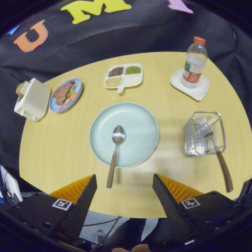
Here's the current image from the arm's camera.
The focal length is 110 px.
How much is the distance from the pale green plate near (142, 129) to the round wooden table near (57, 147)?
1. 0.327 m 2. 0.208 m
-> 1.
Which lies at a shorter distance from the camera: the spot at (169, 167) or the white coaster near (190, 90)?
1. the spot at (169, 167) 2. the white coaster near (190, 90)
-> 1.
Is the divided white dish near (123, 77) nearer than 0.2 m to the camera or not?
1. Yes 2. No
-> 2.
